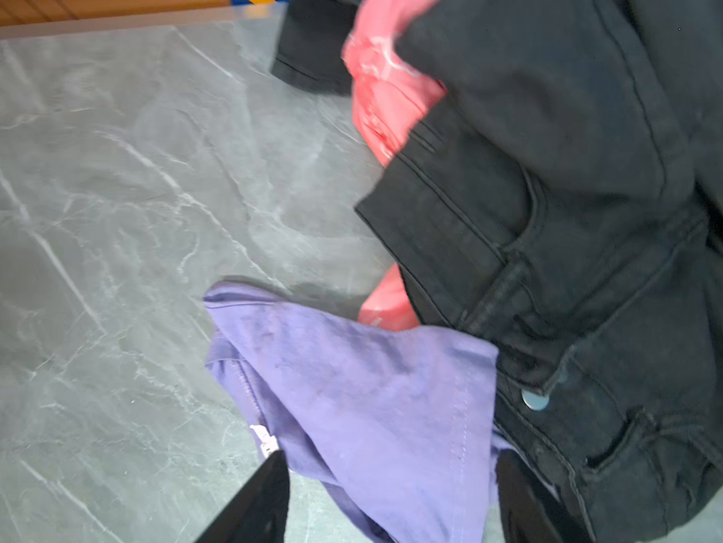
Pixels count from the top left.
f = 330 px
Would the garment at [613, 212] be on the right or left hand side of a person looking over the camera's shoulder?
right
If the robot kept only the left half of the image, would the part of the garment at [613, 212] still be visible?
no
